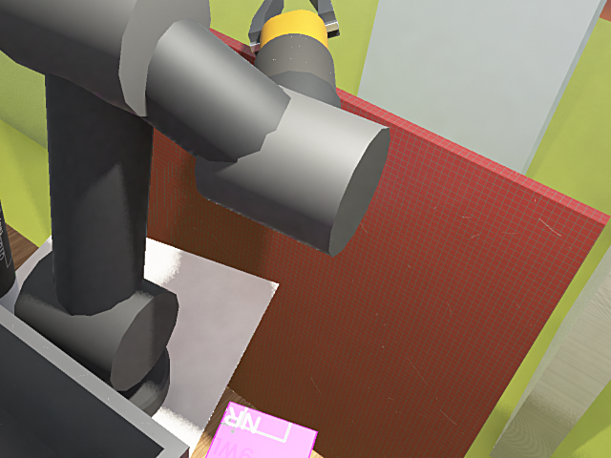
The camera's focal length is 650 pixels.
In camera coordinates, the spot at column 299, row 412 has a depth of 46.9 inches.
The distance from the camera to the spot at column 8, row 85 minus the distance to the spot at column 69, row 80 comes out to 74.5 inches.
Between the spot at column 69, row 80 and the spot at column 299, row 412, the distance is 34.6 inches.
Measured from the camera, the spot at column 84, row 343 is 22.7 inches away.
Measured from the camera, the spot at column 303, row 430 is 14.9 inches away.
